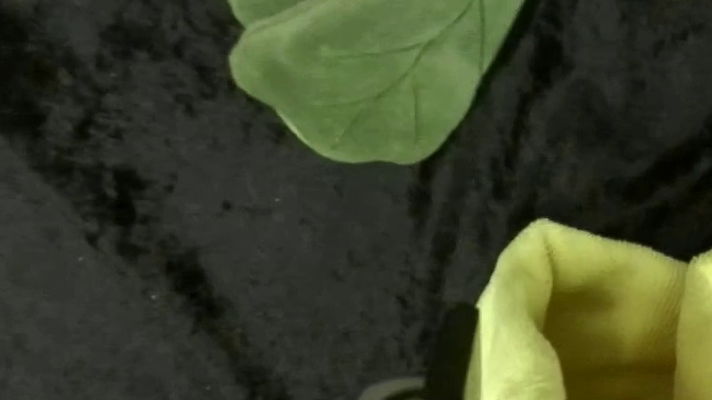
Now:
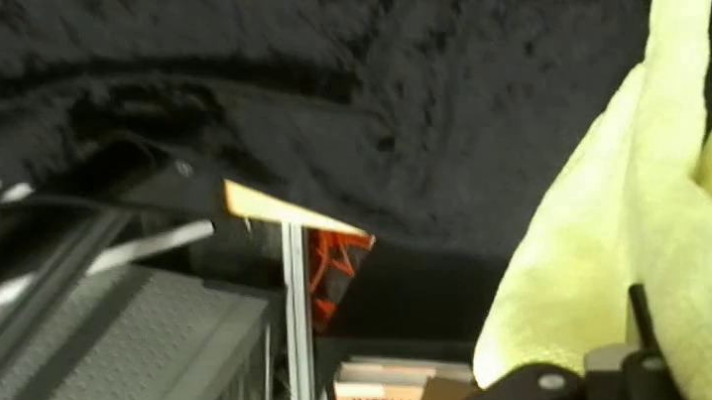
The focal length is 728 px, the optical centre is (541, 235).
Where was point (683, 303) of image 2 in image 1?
moved
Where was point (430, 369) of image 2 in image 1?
out of view
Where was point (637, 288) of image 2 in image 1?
moved
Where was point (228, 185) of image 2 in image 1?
out of view
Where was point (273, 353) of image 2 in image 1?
out of view
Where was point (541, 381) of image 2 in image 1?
on the gripper
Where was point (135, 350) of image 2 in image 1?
out of view
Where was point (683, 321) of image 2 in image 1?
moved
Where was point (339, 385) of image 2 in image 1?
out of view
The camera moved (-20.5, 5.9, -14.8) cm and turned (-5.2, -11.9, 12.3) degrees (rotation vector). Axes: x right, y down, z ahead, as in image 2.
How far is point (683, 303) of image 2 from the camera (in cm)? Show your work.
In image 1: it moved, so can't triangulate
Depth ≈ 12.5 cm
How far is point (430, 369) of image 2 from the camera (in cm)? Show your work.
In image 1: out of view, so can't triangulate
Depth ≈ 97.5 cm
